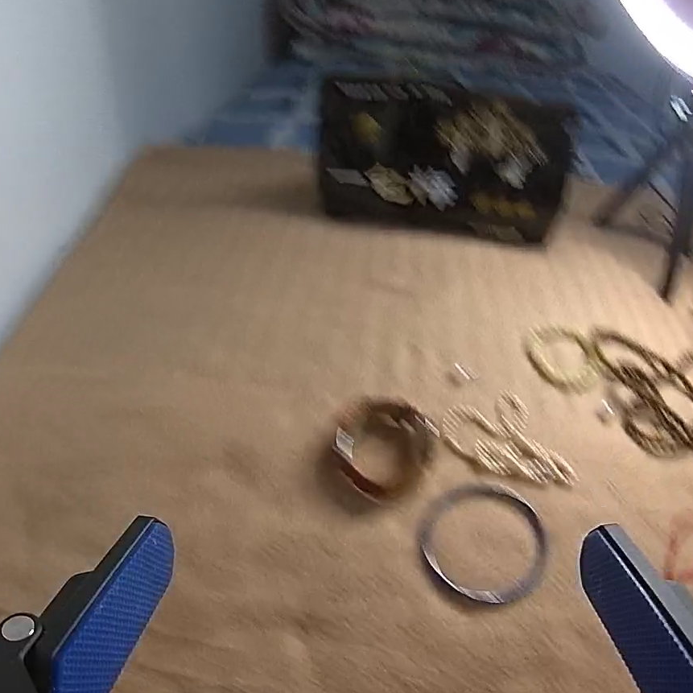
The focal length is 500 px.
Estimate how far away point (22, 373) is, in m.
0.314
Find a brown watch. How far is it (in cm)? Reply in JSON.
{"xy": [416, 433], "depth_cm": 28.8}
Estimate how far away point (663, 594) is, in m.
0.075
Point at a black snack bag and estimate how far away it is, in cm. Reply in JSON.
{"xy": [407, 150], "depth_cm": 41.1}
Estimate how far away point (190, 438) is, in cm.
29.2
